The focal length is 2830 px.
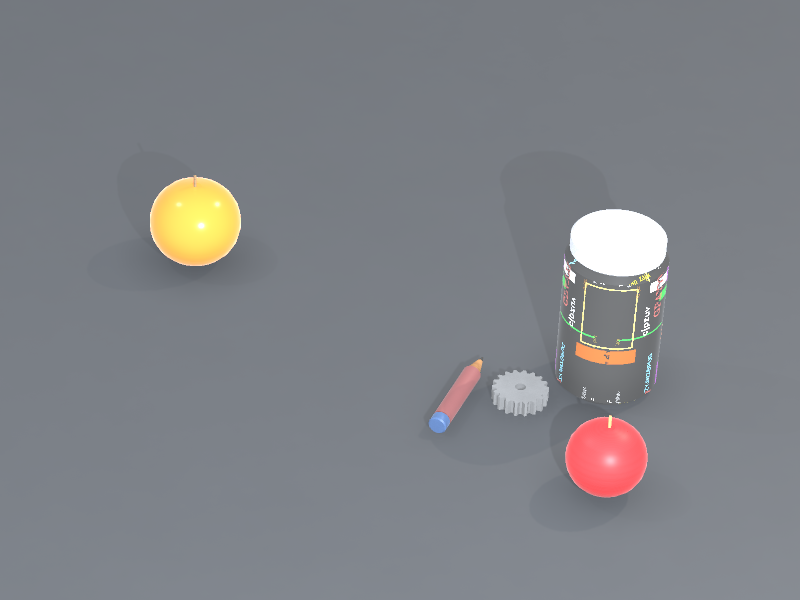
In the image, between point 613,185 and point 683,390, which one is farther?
point 613,185

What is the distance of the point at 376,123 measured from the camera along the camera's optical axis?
2.573 meters

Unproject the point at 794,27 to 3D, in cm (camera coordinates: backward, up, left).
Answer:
(-274.7, 26.4, -38.2)

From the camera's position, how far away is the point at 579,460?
2116 mm

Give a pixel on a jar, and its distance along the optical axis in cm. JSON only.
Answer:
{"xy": [612, 307], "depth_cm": 217.7}

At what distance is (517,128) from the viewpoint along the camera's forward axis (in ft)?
8.448

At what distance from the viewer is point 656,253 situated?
2.168 metres

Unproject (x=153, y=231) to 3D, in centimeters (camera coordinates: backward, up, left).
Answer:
(-235.2, 5.7, 20.5)

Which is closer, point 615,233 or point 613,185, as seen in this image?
point 615,233

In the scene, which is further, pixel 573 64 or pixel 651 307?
pixel 573 64

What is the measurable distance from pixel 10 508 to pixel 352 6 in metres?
0.816

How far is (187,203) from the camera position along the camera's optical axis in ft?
7.655

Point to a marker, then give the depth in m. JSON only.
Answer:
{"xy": [456, 397], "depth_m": 2.216}

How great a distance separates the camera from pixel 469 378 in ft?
7.339

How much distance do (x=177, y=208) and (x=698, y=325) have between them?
0.439 meters

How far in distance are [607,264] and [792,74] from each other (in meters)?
0.586

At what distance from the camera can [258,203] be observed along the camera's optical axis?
2.457 m

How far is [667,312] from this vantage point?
2.346 meters

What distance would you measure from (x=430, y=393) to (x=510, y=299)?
0.149 meters
